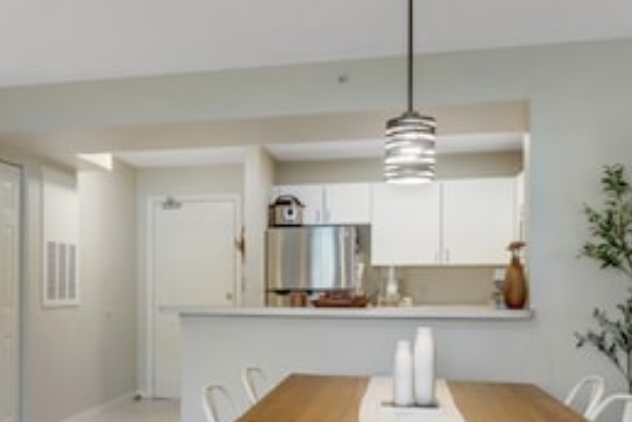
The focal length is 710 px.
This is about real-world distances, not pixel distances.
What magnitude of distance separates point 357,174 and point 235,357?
316cm

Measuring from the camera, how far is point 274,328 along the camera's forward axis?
4209mm

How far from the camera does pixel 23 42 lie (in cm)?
375

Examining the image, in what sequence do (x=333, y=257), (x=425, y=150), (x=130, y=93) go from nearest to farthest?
(x=425, y=150), (x=130, y=93), (x=333, y=257)

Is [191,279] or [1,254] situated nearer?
[1,254]

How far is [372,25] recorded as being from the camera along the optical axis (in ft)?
12.4

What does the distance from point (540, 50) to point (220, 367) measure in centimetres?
249

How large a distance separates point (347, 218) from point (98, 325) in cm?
254

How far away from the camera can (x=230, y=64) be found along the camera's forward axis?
168 inches

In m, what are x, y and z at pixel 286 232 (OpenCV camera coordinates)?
(-0.30, 0.22, 6.54)

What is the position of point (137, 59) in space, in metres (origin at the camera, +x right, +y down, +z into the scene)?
(-1.04, -0.85, 4.13)

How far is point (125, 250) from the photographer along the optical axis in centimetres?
721

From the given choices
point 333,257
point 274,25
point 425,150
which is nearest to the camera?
point 425,150

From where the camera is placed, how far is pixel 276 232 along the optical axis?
6.53 metres

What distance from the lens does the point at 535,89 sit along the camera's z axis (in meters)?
4.17

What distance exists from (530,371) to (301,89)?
2.04 meters

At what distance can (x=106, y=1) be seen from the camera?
10.9 ft

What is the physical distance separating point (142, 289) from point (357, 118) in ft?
13.0

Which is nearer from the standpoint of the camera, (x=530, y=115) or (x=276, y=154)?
(x=530, y=115)

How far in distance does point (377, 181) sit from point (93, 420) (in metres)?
3.41

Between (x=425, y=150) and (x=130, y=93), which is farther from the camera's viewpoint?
(x=130, y=93)

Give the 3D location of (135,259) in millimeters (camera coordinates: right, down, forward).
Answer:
(-1964, 531, 7451)

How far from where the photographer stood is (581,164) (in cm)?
411
